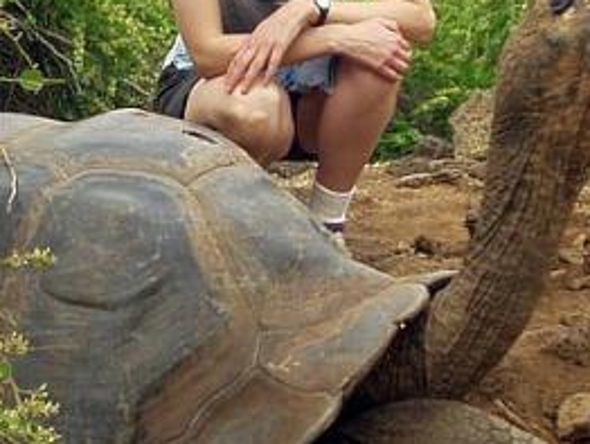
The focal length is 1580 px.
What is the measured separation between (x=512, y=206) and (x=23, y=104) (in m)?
3.88

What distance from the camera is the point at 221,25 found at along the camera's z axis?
4416 millimetres

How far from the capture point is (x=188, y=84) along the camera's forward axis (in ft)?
14.8

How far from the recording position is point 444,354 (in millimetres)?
2860

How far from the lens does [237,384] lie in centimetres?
263

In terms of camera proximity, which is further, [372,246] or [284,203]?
[372,246]

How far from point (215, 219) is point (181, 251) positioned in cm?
12

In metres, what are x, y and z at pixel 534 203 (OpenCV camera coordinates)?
(0.42, -0.03, 2.79)

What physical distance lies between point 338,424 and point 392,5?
1813mm

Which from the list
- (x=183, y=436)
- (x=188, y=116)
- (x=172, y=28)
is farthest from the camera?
(x=172, y=28)

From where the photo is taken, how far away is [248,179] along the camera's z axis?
3.00 m

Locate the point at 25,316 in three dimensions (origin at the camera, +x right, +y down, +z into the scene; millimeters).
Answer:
(-465, 163, 2707)

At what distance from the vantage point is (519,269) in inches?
111

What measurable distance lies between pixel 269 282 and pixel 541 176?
510 mm

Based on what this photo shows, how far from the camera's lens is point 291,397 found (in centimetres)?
261

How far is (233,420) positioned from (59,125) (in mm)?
898

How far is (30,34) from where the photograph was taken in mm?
5456

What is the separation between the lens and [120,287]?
107 inches

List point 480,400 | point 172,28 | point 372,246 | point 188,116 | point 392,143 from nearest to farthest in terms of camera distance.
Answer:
point 480,400
point 188,116
point 372,246
point 172,28
point 392,143

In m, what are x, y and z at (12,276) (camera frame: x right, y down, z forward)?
(-0.50, 0.09, 2.75)

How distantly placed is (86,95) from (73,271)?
3.46m

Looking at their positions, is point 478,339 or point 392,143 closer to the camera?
point 478,339

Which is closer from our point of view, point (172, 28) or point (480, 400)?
point (480, 400)
